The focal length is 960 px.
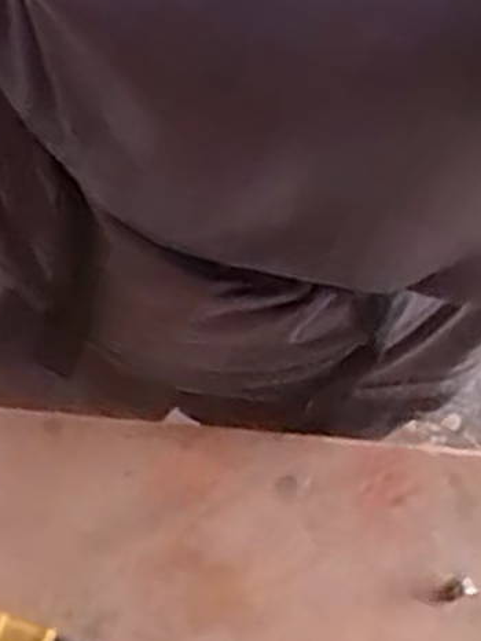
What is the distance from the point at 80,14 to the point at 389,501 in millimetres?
392

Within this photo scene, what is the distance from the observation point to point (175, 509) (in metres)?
0.586

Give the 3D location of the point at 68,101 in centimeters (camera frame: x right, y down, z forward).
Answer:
(-7.2, -9.0, 39.9)

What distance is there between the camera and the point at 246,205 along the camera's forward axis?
36.3 centimetres

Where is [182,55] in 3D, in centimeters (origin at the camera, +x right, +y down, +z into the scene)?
(-1.9, -8.4, 31.3)

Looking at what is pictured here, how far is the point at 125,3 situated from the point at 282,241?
11.0cm

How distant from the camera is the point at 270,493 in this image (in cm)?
59.8

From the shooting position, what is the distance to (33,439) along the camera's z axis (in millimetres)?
590

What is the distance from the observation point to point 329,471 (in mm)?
614

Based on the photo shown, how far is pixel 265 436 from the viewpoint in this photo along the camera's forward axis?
61.6cm

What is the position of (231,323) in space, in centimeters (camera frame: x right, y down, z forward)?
(-0.5, 0.2, 48.3)

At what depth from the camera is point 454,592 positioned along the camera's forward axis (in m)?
0.590

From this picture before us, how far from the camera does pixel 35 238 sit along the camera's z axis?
0.521 metres

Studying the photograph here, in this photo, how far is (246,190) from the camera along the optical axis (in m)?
0.355

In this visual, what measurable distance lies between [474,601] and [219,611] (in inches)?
6.11
